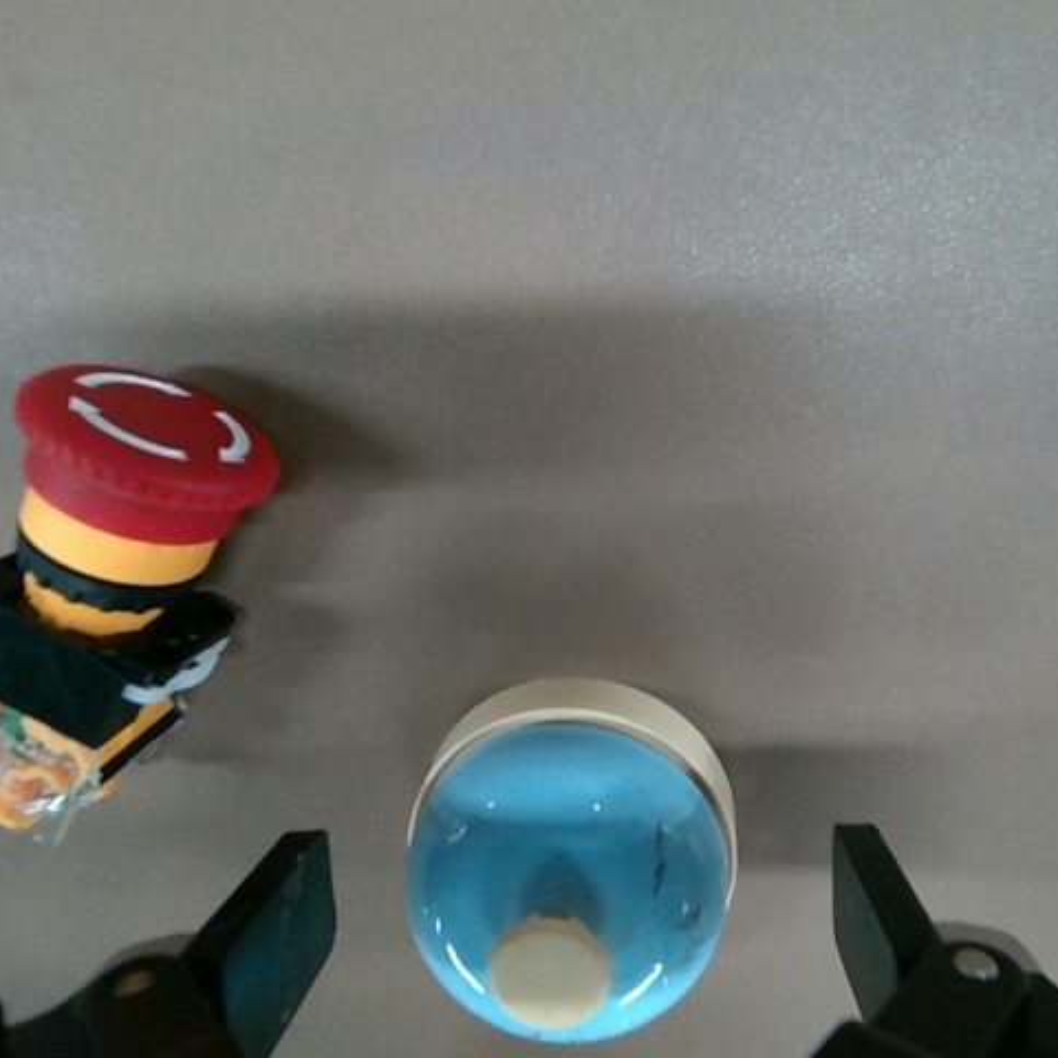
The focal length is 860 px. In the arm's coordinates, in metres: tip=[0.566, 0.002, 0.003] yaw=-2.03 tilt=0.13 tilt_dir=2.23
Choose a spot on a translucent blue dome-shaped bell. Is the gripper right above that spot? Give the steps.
Translucent blue dome-shaped bell: at (567, 876)
Spot straight below the gripper: (581, 842)
Error right in the image ~ 0.000 m
Error up in the image ~ 0.010 m (measured parallel to the ground, though from here the point appears below the landing spot)
Image right, in the arm's axes = (cos(yaw), sin(yaw)) = (cos(-2.03), sin(-2.03)) = (-0.443, -0.896)
Image up, in the arm's axes = (-sin(yaw), cos(yaw)) = (0.896, -0.443)
Move = error right * image right + error up * image up = 0.000 * (-0.443, -0.896) + 0.010 * (0.896, -0.443) = (0.009, -0.004) m
New position = tip + move = (0.566, 0.002) + (0.009, -0.004) = (0.575, -0.002) m
Distance to move = sqrt(0.009**2 + (-0.004)**2) = 0.010 m
Lined up (within 0.02 m)? 0.010 < 0.02, so yes
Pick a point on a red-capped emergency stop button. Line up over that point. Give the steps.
Red-capped emergency stop button: at (104, 563)
Spot straight below the gripper: (581, 842)
Error right in the image ~ -0.072 m
Error up in the image ~ 0.062 m
Image right, in the arm's axes = (cos(yaw), sin(yaw)) = (cos(-2.03), sin(-2.03)) = (-0.443, -0.896)
Image up, in the arm's axes = (-sin(yaw), cos(yaw)) = (0.896, -0.443)
Move = error right * image right + error up * image up = -0.072 * (-0.443, -0.896) + 0.062 * (0.896, -0.443) = (0.087, 0.037) m
New position = tip + move = (0.566, 0.002) + (0.087, 0.037) = (0.653, 0.039) m
Distance to move = sqrt(0.087**2 + 0.037**2) = 0.095 m
Already lined up (within 0.02 m)? 0.095 >= 0.02, so no
